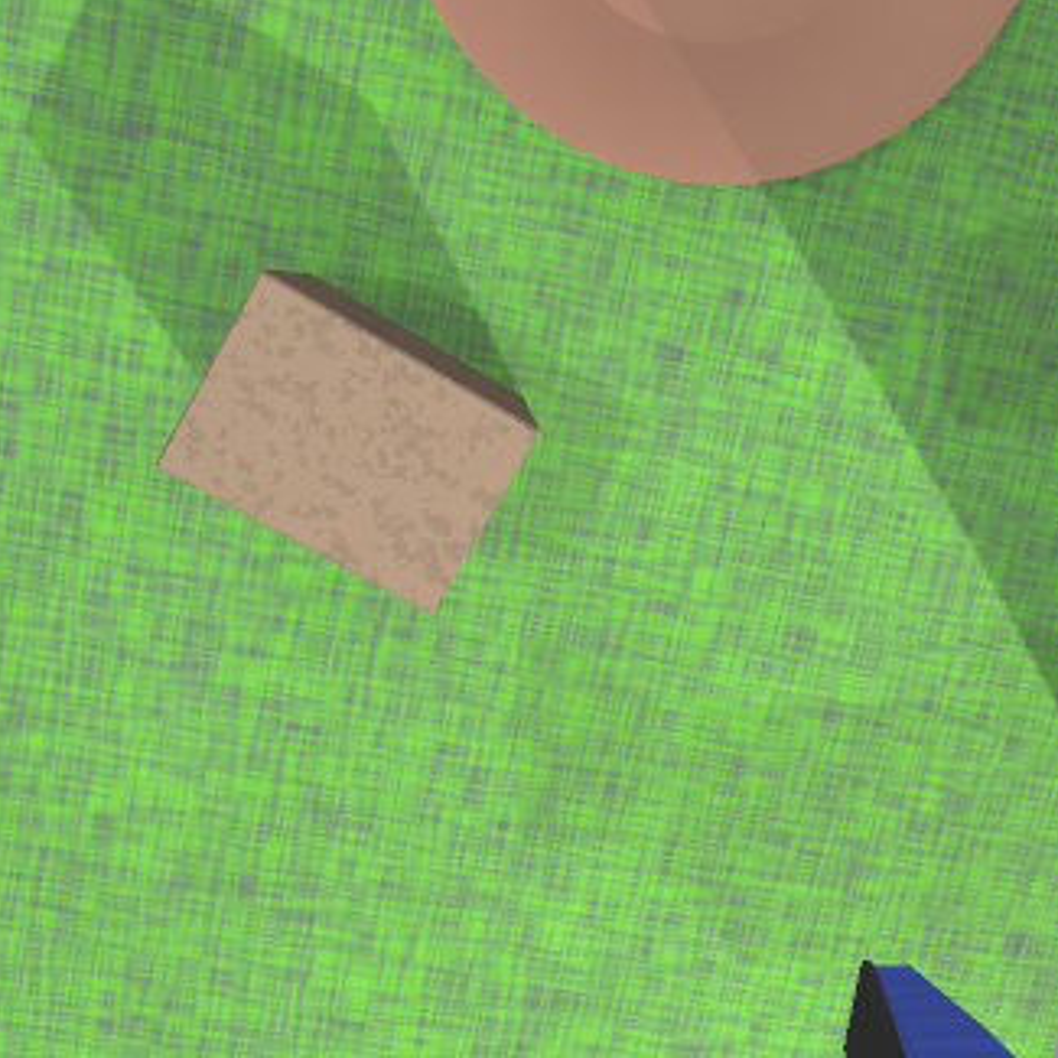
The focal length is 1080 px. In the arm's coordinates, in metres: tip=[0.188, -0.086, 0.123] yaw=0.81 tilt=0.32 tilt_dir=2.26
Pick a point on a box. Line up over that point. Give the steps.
Box: at (349, 437)
Spot straight below the gripper: (435, 586)
Offset right in the picture ≈ -0.014 m
Offset up in the picture ≈ 0.053 m
Picture right, in the arm's axes = (cos(yaw), sin(yaw)) = (cos(0.81), sin(0.81)) = (0.689, 0.724)
Picture up, in the arm's axes = (-sin(yaw), cos(yaw)) = (-0.724, 0.689)
Move = offset right * picture right + offset up * picture up = -0.014 * (0.689, 0.724) + 0.053 * (-0.724, 0.689) = (-0.048, 0.026) m
Goal = tip + move = (0.188, -0.086) + (-0.048, 0.026) = (0.140, -0.060) m
Distance to move = sqrt((-0.048)^2 + 0.026^2) = 0.055 m
Lined up before the move (within 0.02 m)? 0.055 >= 0.02, so no
